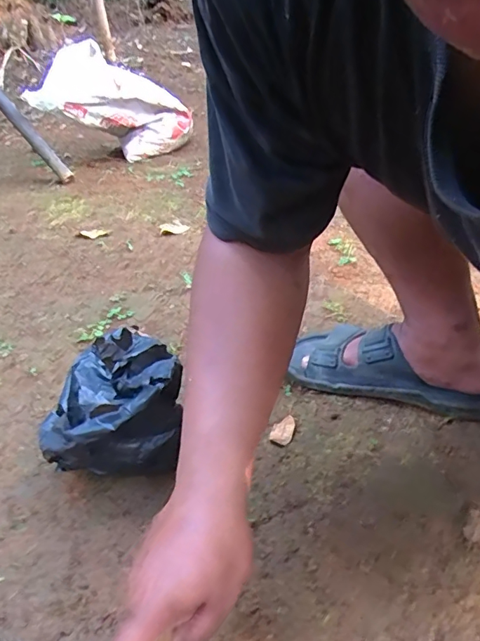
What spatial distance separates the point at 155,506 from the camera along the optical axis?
21.45 inches

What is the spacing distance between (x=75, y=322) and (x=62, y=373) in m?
0.140

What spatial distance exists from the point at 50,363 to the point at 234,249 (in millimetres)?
534

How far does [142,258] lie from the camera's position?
108.0cm

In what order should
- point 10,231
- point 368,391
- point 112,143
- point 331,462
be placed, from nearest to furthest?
point 331,462, point 368,391, point 10,231, point 112,143

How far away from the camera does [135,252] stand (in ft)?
3.616

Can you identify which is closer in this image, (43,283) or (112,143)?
(43,283)

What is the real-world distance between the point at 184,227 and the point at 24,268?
0.382 metres

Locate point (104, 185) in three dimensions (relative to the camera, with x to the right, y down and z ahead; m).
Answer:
(-0.435, -0.435, 1.539)

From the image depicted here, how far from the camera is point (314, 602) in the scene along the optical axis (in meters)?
0.433

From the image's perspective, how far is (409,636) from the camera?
15.94 inches

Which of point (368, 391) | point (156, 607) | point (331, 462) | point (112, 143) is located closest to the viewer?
point (156, 607)

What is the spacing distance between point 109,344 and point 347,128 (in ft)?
1.434

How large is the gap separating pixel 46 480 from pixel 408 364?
46.7 centimetres

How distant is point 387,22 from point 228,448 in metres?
0.277

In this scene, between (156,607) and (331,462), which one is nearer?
(156,607)

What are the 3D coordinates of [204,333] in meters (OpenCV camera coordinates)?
(-0.028, 0.010, 0.372)

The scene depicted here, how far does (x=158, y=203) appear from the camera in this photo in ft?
4.318

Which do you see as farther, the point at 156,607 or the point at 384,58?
the point at 156,607

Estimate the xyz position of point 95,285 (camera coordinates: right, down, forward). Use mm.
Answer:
(-301, -74, 991)

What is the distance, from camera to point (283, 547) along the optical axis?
47.8 cm

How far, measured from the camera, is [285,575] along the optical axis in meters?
0.456

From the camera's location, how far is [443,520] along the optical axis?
0.489 meters
